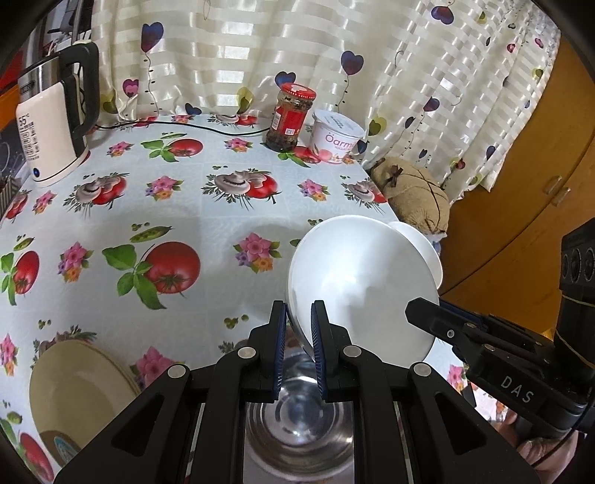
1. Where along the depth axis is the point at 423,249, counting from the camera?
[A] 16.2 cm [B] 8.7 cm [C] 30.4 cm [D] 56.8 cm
[C]
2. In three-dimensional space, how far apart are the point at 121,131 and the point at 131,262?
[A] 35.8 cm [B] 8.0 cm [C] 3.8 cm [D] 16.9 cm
[A]
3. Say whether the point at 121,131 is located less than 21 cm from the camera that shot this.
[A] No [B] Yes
[A]
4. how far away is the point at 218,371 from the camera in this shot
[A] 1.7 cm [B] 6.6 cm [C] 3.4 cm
[B]
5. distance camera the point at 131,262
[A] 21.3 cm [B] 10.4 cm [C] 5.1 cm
[A]
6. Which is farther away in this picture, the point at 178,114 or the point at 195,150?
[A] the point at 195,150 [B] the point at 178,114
[B]
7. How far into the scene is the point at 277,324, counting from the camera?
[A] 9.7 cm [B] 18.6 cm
[A]
